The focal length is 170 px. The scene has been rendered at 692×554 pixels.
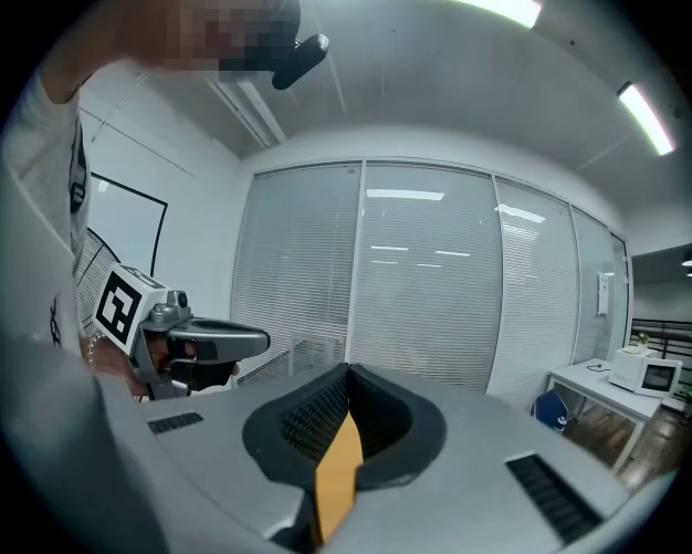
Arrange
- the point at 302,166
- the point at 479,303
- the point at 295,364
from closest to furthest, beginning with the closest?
the point at 479,303
the point at 295,364
the point at 302,166

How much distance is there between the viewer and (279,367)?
48.53 inches

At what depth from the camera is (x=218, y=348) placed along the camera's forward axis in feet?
0.39

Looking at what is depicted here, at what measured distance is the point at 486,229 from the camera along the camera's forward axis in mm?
1040

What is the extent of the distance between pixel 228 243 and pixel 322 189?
1.05 m

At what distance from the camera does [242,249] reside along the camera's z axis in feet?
4.66

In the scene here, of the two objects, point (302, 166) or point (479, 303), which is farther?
point (302, 166)

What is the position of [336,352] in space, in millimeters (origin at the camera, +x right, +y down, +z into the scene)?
(-70, 555, 1164)

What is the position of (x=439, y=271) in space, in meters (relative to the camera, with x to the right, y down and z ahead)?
(0.657, -0.041, 1.084)

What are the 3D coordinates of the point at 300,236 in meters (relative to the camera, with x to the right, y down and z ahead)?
(-0.374, -0.335, 1.317)

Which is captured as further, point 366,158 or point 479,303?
point 366,158

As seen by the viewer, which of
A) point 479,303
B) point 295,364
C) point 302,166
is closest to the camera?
point 479,303

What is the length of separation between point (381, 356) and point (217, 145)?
2545mm

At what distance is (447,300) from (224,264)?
6.369 ft

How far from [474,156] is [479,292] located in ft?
4.12

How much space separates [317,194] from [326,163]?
12.52 inches

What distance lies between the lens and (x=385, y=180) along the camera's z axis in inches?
48.87

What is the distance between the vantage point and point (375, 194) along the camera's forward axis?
124.4 cm

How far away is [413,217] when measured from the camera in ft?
3.82

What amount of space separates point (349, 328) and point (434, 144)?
1.78m

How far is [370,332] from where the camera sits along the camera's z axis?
3.704 ft

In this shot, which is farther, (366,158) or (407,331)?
(366,158)

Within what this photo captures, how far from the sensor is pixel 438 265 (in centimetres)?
109.0
